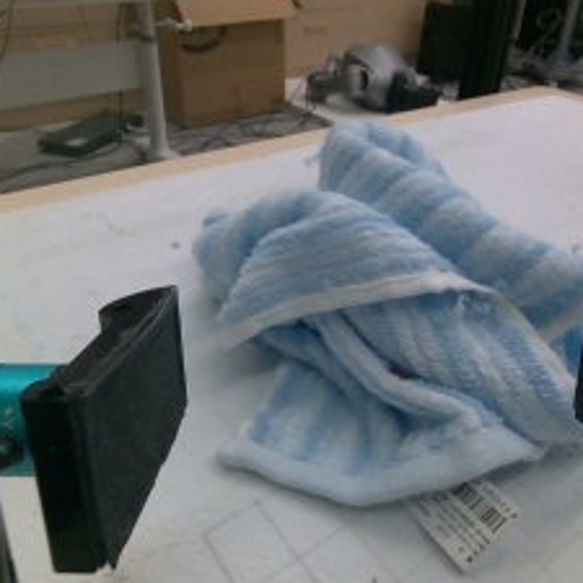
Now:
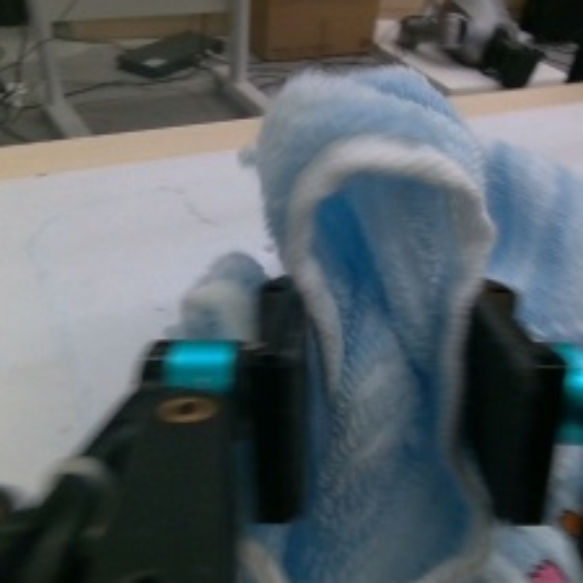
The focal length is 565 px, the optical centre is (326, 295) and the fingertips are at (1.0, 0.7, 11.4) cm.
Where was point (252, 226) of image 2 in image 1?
[159, 232]
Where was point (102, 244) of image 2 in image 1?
[42, 258]
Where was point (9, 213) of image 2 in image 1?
out of view
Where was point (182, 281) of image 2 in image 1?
[110, 273]
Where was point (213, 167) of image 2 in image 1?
[128, 197]
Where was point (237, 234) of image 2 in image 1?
[148, 237]
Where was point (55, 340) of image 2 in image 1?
[11, 320]
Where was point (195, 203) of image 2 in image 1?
[115, 222]
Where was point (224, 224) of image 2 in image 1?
[138, 233]
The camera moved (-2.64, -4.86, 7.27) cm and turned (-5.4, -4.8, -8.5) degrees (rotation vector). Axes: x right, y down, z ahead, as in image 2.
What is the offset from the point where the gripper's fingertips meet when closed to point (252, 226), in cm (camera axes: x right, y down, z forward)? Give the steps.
In image 1: (159, 232)
Lens distortion: small
Corrected for the turn = (159, 232) rotated by (5.4, 4.8, 8.5) degrees = (222, 159)
Shift in y = 159 − 226 = -67 px
Pixels from centre = 159 − 295 = -136 px
Depth = (focal length × move down − pixels from centre × move ahead) ÷ shift = (565 × (-4.86) − (-136) × 7.27) ÷ (-67) = (-2745.9 − (-988.72)) ÷ (-67) = -1757.18 ÷ (-67) = 26.2 cm
Right of the camera = (x − centre x) × depth ÷ focal length = (252 − 326) × 26.2 ÷ 565 = -3.4 cm
Down from the camera = (y − centre y) × depth ÷ focal length = (226 − 295) × 26.2 ÷ 565 = -3.2 cm
From the fingertips = (right, down, depth) − fingertips = (-3.4, -3.2, 26.2) − (1.0, 0.7, 11.4) = (-4.4, -3.9, 14.8) cm
Between the fingers? no
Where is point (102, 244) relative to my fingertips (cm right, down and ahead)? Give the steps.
In image 1: (42, 258)
Lens distortion: small
Corrected for the turn = (42, 258) rotated by (5.4, 4.8, 8.5) degrees = (108, 169)
Shift in y = 169 − 244 = -75 px
Pixels from centre = 169 − 295 = -126 px
Depth = (focal length × move down − pixels from centre × move ahead) ÷ shift = (565 × (-4.86) − (-126) × 7.27) ÷ (-75) = (-2745.9 − (-916.02)) ÷ (-75) = -1829.88 ÷ (-75) = 24.4 cm
Right of the camera = (x − centre x) × depth ÷ focal length = (102 − 326) × 24.4 ÷ 565 = -9.7 cm
Down from the camera = (y − centre y) × depth ÷ focal length = (244 − 295) × 24.4 ÷ 565 = -2.2 cm
From the fingertips = (right, down, depth) − fingertips = (-9.7, -2.2, 24.4) − (1.0, 0.7, 11.4) = (-10.7, -2.9, 13.0) cm
Between the fingers? no
